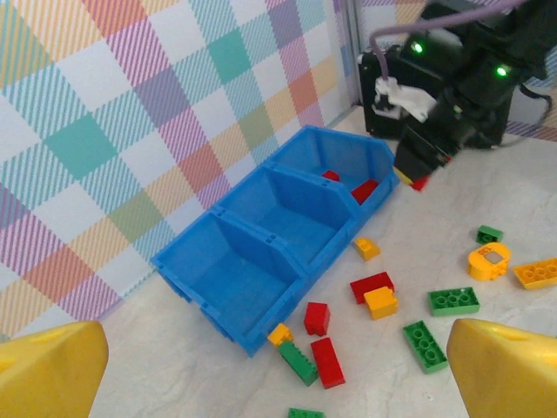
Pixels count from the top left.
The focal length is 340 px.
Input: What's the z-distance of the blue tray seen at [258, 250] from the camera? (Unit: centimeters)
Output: Approximately 61.5 centimeters.
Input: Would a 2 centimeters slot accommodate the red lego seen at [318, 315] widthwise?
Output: No
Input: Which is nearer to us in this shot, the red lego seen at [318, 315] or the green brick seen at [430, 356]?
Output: It's the green brick.
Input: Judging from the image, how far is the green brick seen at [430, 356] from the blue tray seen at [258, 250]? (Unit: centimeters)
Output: About 31.3 centimeters, straight-line.
